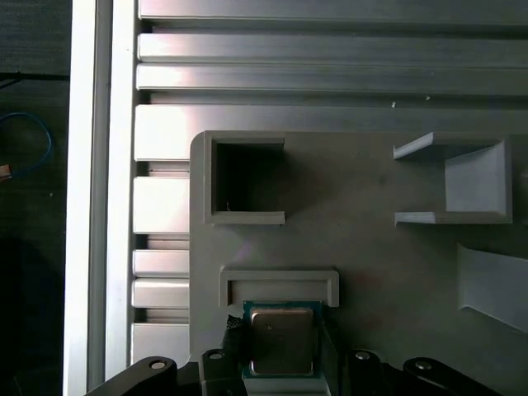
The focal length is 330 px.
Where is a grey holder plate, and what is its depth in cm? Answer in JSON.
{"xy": [340, 187], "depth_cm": 17.2}
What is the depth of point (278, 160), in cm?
17.2
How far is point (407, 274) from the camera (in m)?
0.17
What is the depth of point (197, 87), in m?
0.18
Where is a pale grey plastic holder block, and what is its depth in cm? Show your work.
Location: (477, 161)
Opposite edges: (452, 133), (453, 223)
Size in the image = sqrt((453 - 452)**2 + (223 - 133)**2) = 90 px
Physical size ~ 3.7 cm
Distance from the camera = focal length * physical size / size in the image = 330 * 3.7 / 90 = 13.6 cm
